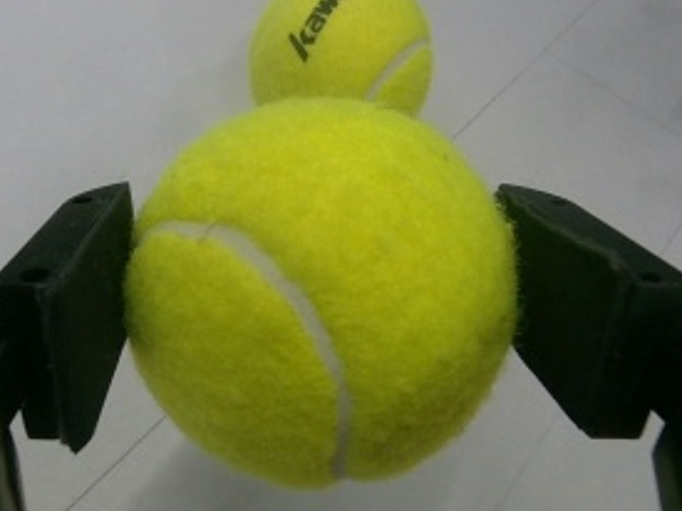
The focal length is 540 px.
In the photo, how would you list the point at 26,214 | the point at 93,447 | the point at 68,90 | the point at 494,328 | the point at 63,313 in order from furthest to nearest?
the point at 68,90 > the point at 26,214 > the point at 93,447 > the point at 494,328 > the point at 63,313

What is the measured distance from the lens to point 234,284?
0.258 feet

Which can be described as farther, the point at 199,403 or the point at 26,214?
the point at 26,214

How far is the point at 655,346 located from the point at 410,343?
0.118 feet

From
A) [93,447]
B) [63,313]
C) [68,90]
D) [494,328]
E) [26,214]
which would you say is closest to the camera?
[63,313]

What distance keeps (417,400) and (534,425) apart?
0.386 ft

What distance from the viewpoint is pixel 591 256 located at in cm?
8.9

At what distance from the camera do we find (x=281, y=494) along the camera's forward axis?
0.156m

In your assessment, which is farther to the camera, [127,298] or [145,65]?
[145,65]

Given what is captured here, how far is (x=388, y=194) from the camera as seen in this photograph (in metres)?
0.083

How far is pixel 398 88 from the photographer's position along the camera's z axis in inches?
6.88

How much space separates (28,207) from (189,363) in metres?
0.138

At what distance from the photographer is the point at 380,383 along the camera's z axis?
8.0 centimetres

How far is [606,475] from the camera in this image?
18.0 centimetres

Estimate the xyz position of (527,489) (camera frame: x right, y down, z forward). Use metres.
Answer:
(0.057, 0.073, 0.172)

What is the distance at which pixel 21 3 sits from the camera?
0.232 meters

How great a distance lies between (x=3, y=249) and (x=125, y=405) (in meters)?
0.072

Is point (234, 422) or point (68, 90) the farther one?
point (68, 90)

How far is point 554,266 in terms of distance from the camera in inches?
3.81

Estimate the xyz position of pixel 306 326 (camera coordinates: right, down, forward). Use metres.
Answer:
(-0.005, 0.010, 0.078)

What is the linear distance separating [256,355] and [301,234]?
2.0 cm

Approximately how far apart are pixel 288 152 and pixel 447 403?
0.047 meters

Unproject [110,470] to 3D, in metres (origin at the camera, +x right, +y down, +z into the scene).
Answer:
(-0.067, 0.063, 0.148)
